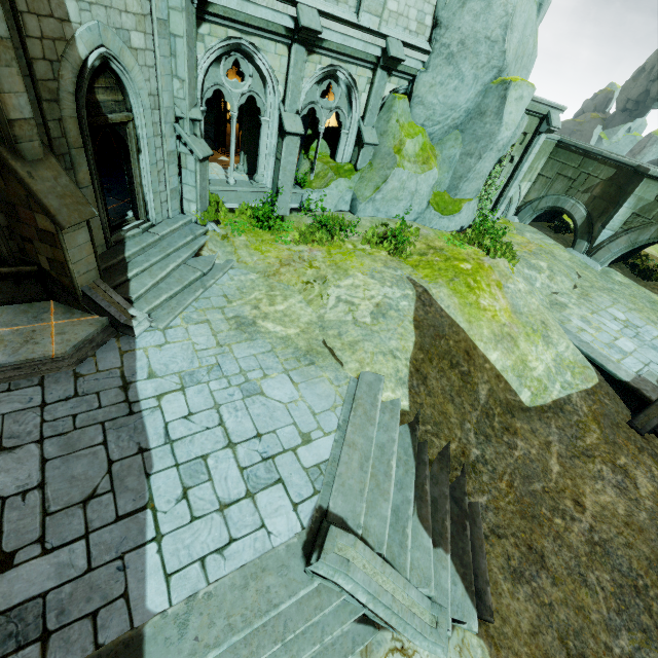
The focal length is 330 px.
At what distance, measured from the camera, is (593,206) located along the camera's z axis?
1827cm

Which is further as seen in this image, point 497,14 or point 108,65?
point 497,14

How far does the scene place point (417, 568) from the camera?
5520 millimetres

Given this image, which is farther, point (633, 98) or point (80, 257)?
point (633, 98)

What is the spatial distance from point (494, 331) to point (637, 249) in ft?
54.6

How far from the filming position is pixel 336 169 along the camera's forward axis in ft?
42.4

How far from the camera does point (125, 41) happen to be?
687 centimetres

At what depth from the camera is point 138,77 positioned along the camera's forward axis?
741cm

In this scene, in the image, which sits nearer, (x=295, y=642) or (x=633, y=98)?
(x=295, y=642)

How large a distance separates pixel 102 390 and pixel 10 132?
442 cm

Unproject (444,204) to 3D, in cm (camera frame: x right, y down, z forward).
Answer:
(482, -521, 1372)

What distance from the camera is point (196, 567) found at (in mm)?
4531

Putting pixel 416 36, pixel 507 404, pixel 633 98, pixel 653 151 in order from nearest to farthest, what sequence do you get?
pixel 507 404 < pixel 416 36 < pixel 653 151 < pixel 633 98

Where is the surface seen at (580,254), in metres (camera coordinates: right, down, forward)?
(14.54, -4.31, 19.03)

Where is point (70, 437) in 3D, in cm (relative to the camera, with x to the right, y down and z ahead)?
(-426, 178, 541)

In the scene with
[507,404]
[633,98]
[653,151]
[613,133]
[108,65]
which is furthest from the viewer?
[613,133]

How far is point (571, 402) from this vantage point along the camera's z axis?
32.7 feet

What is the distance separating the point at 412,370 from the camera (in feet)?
28.1

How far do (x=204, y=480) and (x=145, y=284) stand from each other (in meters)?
5.12

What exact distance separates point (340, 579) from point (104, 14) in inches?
417

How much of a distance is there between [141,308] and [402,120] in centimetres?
1126

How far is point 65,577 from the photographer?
164 inches

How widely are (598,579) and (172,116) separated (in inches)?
578
